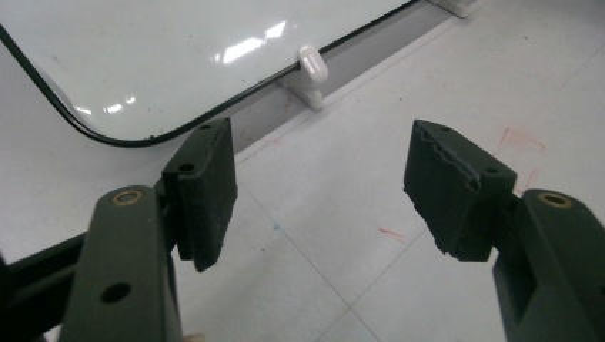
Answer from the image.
Measured from the camera, the surface at [417, 265] is fifteen centimetres away.
Measured from the camera, the surface at [224, 272] is fourteen centimetres away.
Measured from the camera, the surface at [580, 191] is seventeen centimetres away.
Measured from the camera, the surface at [565, 208] is seven centimetres away.
